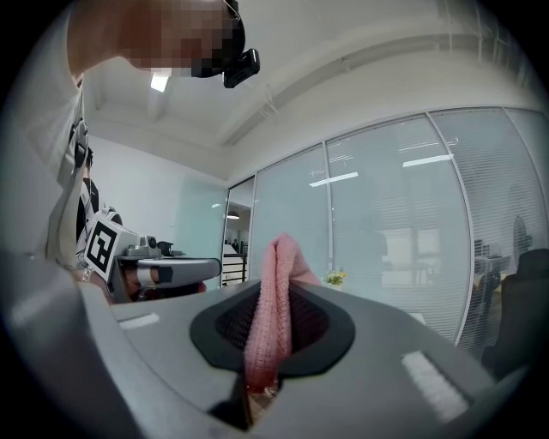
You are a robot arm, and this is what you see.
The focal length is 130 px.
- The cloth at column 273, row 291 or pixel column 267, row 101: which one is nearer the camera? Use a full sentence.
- Looking at the cloth at column 273, row 291 and pixel column 267, row 101, the camera sits closer to the cloth at column 273, row 291.
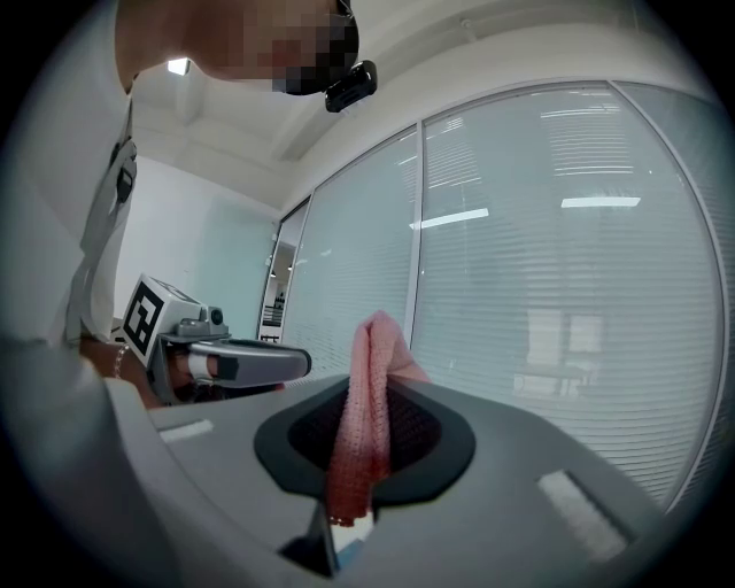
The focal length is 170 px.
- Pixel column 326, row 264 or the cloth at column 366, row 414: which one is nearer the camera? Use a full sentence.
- Looking at pixel column 326, row 264 and the cloth at column 366, row 414, the camera sits closer to the cloth at column 366, row 414.
